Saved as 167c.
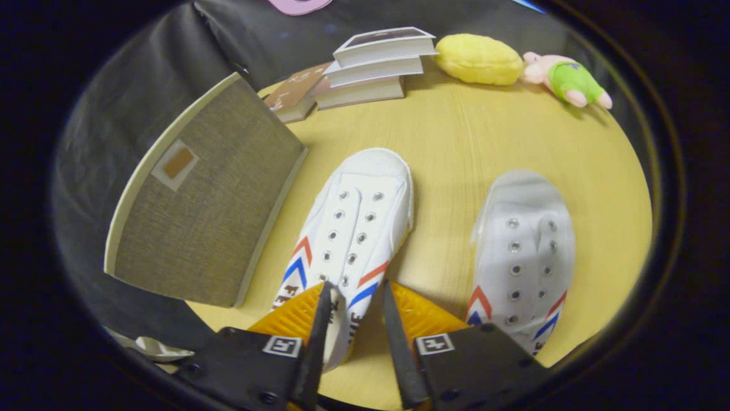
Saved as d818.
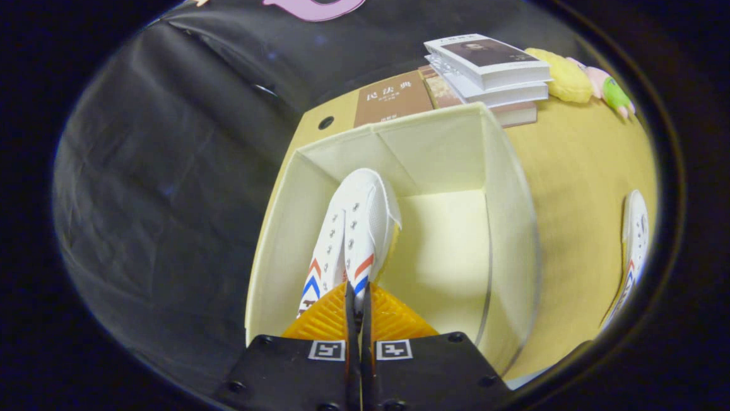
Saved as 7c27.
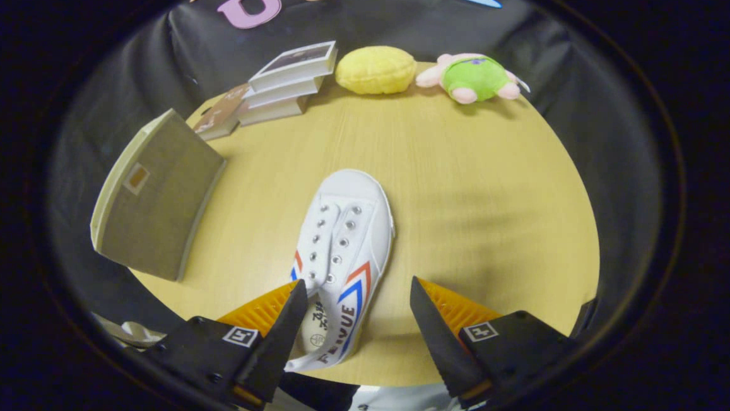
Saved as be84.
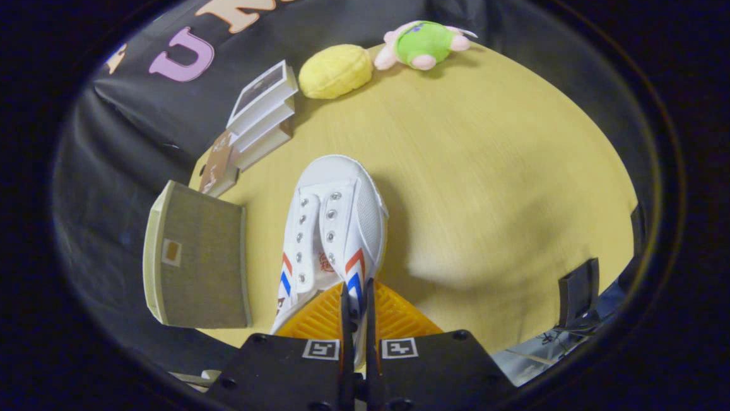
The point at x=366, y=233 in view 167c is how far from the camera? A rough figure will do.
It's roughly 16 cm from the lens.
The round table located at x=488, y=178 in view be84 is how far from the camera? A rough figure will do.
The camera is 21 cm from the round table located at x=488, y=178 in view be84.
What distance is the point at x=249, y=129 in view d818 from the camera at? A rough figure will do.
The depth is 65 cm.
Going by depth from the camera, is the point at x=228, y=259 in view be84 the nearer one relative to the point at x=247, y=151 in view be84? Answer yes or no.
Yes.
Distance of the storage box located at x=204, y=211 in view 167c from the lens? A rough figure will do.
Roughly 16 cm from the viewpoint.
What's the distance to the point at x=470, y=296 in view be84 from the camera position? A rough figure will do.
It's about 17 cm away.
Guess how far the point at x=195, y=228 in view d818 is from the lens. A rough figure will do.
49 cm.
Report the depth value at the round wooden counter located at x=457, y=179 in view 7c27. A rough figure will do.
Depth: 25 cm.
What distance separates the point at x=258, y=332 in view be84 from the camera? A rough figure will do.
Its depth is about 26 cm.
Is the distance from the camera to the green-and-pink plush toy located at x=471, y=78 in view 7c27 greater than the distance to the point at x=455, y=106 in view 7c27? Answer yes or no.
No.
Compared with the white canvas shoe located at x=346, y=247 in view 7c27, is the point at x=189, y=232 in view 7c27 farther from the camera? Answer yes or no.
Yes.
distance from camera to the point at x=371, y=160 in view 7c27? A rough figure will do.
29 cm.
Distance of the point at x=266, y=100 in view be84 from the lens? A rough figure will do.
I'd estimate 32 cm.
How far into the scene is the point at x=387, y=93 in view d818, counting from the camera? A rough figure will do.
Roughly 40 cm from the viewpoint.
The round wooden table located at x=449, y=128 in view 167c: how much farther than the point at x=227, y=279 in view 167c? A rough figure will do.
By about 4 cm.
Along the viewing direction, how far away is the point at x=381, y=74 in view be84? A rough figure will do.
The camera is 35 cm from the point at x=381, y=74 in view be84.
